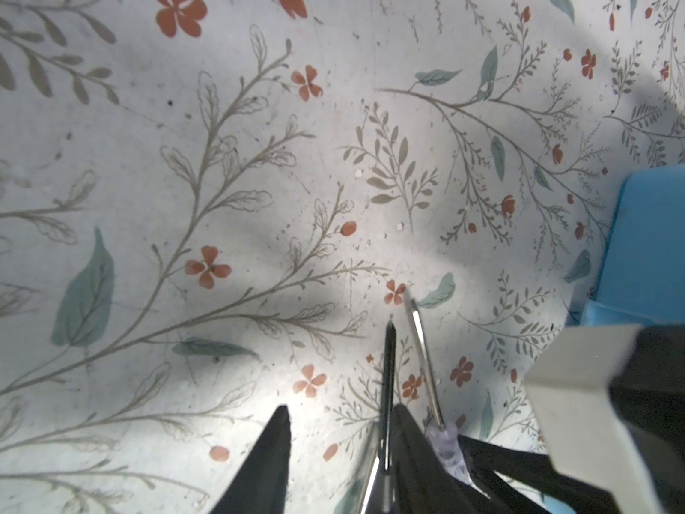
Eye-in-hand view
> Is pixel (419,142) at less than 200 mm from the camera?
Yes.
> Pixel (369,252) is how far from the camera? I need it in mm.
It's about 133 mm away.
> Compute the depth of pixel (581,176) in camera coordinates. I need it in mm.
It's about 198 mm away.
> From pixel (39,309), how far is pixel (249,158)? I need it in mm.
About 78 mm, straight-line.
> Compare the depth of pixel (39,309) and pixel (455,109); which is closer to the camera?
Pretty sure it's pixel (39,309).
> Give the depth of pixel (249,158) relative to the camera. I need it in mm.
Roughly 107 mm.
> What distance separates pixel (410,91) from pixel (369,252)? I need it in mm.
Roughly 72 mm.
